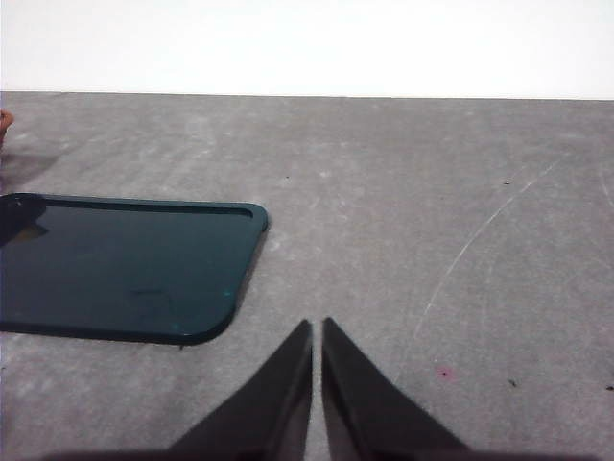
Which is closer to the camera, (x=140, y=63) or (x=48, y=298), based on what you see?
(x=48, y=298)

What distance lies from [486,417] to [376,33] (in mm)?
566

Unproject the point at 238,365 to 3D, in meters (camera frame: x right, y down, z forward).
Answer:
(-0.045, 0.081, 0.256)

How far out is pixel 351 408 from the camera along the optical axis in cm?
7.7

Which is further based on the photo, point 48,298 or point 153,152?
point 153,152

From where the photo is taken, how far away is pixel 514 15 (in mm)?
608

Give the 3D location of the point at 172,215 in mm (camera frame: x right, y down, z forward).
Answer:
(-130, -12, 394)

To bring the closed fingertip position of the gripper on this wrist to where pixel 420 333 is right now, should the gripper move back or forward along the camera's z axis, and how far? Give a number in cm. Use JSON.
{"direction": "forward", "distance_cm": 15.2}

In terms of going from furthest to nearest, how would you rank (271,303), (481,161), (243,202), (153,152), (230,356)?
(153,152) → (481,161) → (243,202) → (271,303) → (230,356)

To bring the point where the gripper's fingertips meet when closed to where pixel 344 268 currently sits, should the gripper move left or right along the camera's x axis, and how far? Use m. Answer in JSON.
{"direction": "right", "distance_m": 0.022}

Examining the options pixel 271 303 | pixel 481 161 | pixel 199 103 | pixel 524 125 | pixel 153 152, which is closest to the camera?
pixel 271 303

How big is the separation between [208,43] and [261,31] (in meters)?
0.09

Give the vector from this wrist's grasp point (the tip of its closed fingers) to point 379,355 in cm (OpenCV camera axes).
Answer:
(3.8, 4.7, 13.7)

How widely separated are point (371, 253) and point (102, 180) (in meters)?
0.30

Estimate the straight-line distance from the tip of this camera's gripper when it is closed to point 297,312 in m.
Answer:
0.17

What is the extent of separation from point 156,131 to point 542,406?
53.3 cm

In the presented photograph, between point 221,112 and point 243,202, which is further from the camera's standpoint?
point 221,112

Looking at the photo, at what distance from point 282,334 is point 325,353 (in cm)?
17.9

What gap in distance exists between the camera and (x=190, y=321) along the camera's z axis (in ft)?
0.92

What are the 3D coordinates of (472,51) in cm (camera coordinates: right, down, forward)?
(23.2, -26.1, 63.8)

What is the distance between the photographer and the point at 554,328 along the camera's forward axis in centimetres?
27.7

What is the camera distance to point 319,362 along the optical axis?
0.26 meters

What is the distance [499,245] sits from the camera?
353 millimetres

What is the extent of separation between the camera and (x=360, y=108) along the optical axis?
650mm

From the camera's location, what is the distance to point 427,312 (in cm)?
29.0

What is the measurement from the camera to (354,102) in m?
0.67

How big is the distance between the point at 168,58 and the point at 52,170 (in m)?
0.30
